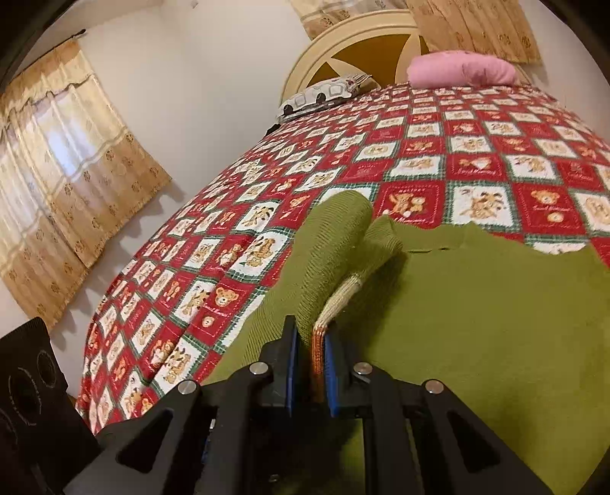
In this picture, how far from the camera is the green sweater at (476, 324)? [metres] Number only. 0.129
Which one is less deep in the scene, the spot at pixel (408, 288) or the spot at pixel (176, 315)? spot at pixel (408, 288)
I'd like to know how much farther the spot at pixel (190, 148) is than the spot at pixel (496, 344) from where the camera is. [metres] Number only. 1.449
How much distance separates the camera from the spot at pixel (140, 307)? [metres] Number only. 0.419
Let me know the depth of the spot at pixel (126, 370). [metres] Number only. 0.281
